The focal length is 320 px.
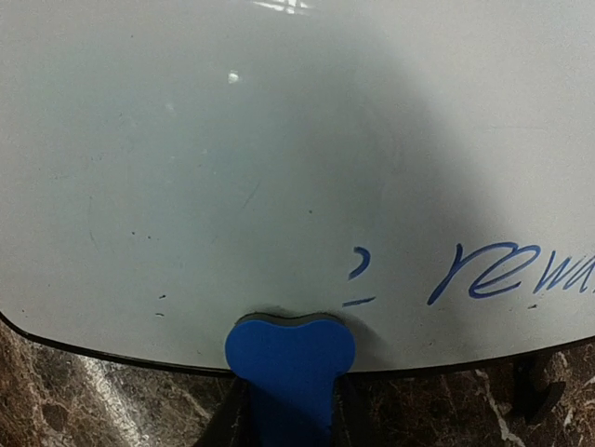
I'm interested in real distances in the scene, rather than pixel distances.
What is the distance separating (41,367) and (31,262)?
0.241 feet

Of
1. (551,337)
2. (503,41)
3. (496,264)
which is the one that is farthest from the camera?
(551,337)

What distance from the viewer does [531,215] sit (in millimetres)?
83

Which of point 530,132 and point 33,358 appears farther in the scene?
point 33,358

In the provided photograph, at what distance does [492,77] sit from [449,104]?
0.015m

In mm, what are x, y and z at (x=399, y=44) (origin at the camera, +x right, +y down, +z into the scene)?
(26, -43, 64)

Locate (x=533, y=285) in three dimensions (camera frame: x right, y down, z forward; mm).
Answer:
(94, 24, 97)

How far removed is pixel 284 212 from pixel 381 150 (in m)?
0.031

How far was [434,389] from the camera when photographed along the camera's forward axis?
143mm

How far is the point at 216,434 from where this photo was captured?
6.2cm

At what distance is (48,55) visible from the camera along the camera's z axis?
2.49 inches

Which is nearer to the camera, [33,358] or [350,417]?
[350,417]

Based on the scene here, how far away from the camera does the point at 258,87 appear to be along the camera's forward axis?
7.0 cm

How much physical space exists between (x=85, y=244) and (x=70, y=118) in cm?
4.2

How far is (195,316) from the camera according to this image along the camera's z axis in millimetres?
105

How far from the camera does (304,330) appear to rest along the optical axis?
87mm

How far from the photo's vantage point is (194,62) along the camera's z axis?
6.7cm

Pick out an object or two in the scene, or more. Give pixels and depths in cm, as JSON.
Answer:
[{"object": "whiteboard", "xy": [279, 141], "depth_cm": 7.6}, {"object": "blue eraser", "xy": [290, 358], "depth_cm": 8.6}]
